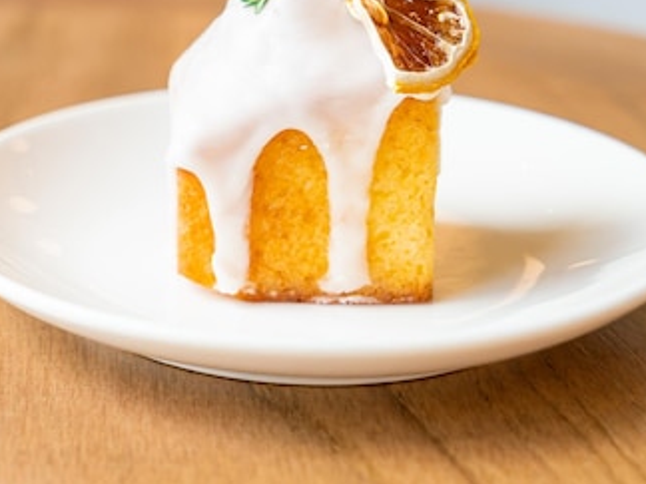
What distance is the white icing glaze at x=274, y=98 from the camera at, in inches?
17.8 inches

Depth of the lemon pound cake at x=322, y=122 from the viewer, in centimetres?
45.2 centimetres

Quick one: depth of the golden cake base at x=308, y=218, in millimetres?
460 millimetres

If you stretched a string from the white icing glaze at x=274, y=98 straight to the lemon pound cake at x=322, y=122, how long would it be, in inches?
0.4 inches

